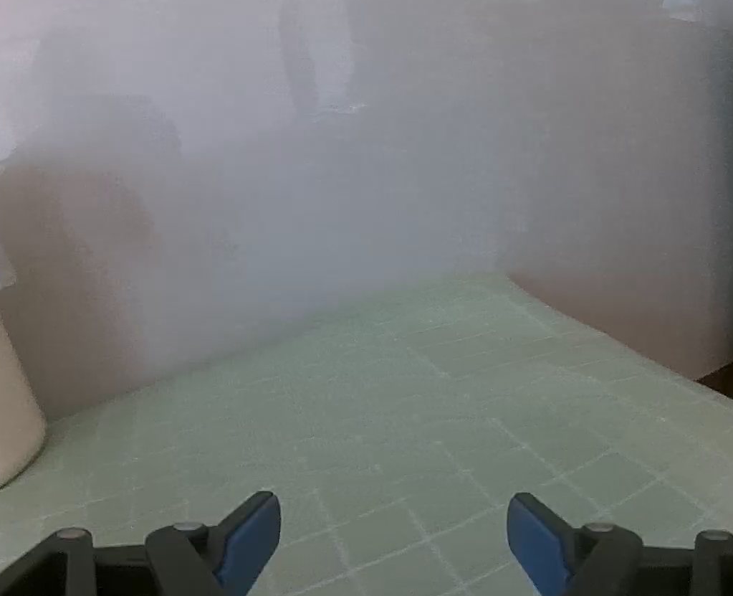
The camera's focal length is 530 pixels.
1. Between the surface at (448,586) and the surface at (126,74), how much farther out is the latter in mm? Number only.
228
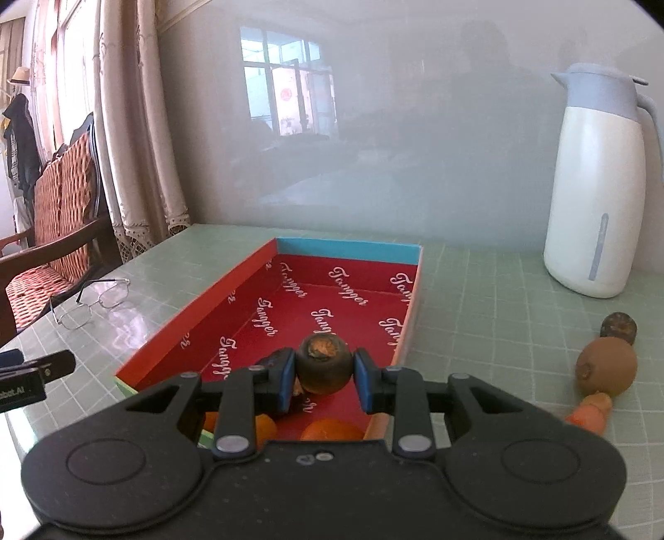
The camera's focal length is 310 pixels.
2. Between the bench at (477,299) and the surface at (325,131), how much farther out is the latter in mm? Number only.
165
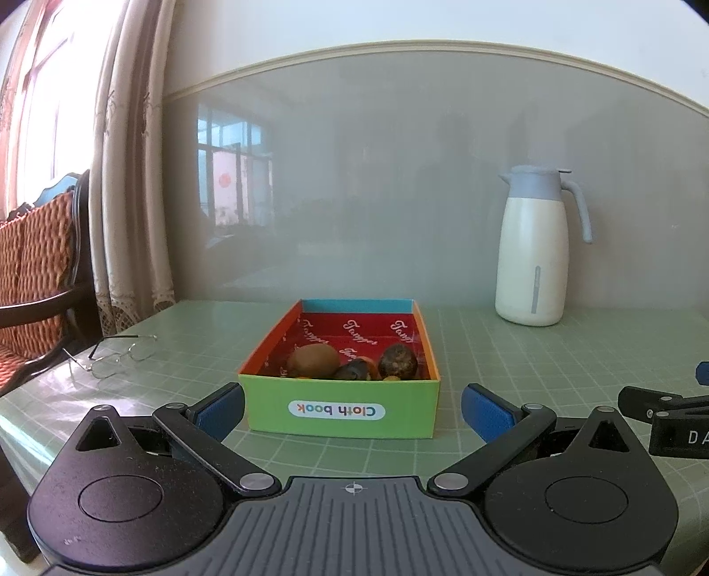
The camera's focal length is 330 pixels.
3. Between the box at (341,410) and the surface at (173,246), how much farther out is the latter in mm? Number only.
481
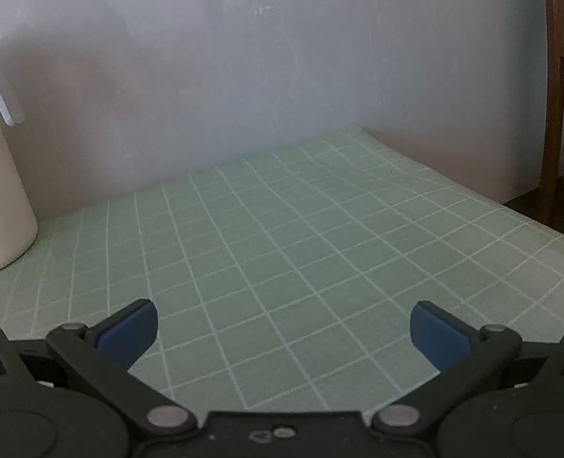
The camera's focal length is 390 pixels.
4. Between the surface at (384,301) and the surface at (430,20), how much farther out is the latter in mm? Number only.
306
